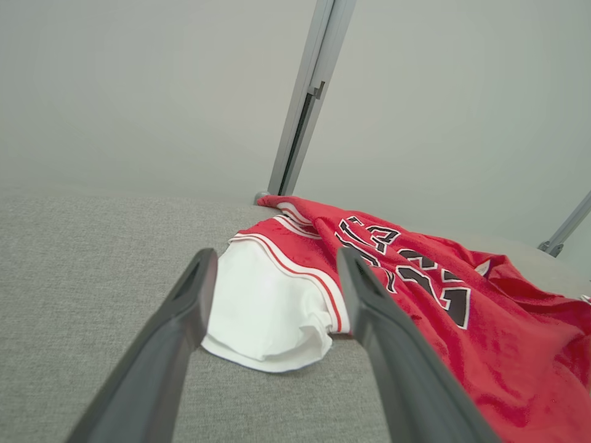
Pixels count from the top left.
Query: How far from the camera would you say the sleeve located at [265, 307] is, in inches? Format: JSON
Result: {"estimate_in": 8.9}
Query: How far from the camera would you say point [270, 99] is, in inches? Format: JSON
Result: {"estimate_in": 24.7}
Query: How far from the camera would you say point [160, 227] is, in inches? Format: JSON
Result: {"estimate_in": 11.7}
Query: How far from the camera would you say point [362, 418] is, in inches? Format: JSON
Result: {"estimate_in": 7.1}
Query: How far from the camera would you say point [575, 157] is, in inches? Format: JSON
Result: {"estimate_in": 35.4}
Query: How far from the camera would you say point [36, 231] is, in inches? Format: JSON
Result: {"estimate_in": 9.6}
